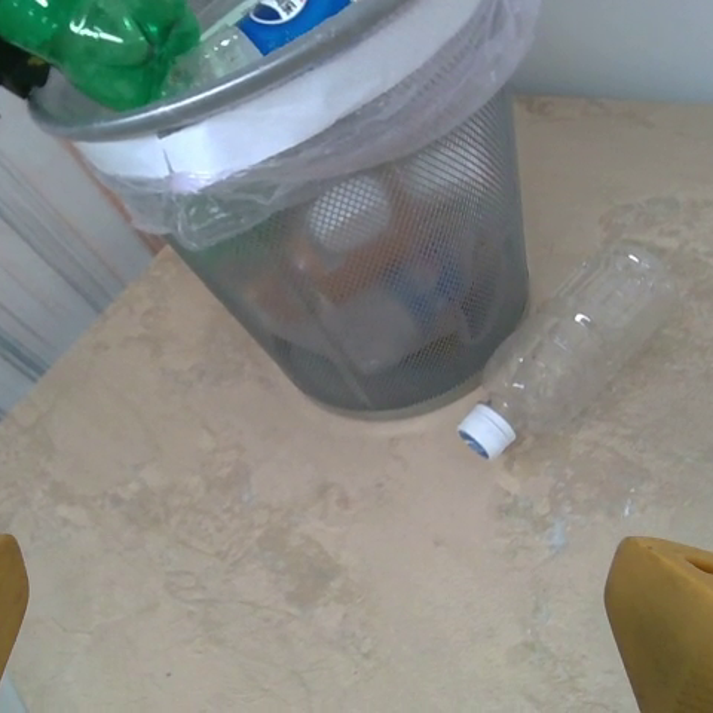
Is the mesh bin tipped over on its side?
No, it's upright
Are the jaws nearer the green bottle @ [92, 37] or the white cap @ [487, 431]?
green bottle
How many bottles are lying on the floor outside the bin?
One
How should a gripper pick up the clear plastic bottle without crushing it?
Grip gently around its middle
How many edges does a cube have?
Twelve
